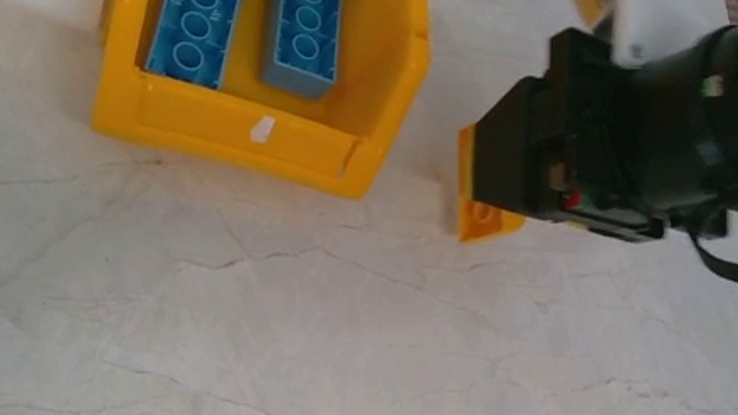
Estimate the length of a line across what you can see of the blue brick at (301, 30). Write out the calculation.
Physical size ~ 3.4 cm
Edges: (269, 27), (339, 34)
Size in the image = sqrt((339 - 269)**2 + (34 - 27)**2) = 70 px
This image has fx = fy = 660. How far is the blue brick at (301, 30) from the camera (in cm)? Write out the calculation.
Distance from the camera = focal length * physical size / size in the image = 660 * 3.4 / 70 = 32.1 cm
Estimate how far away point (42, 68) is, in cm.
27.3
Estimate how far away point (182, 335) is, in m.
0.277
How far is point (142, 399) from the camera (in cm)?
26.3
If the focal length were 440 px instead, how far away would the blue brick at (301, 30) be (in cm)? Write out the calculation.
Distance from the camera = focal length * physical size / size in the image = 440 * 3.4 / 70 = 21.4 cm
